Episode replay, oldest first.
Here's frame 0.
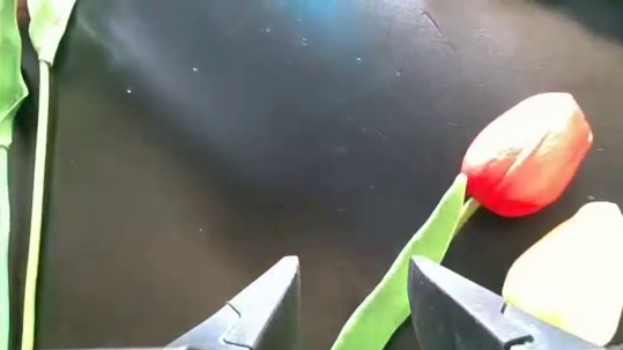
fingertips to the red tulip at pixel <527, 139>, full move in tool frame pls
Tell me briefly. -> Roughly 5.3cm to the right, 3.4cm up and 2.3cm forward.
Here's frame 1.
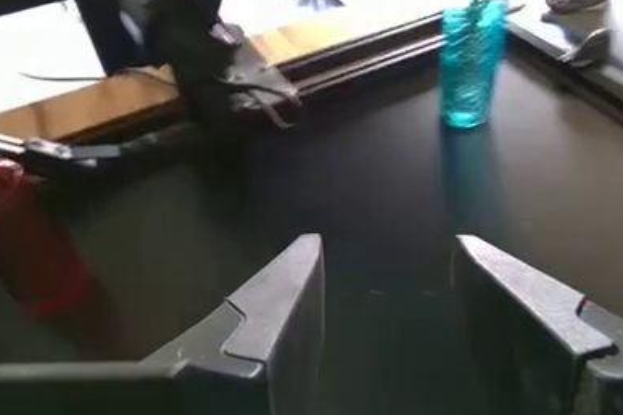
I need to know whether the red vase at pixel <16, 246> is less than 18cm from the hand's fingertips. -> no
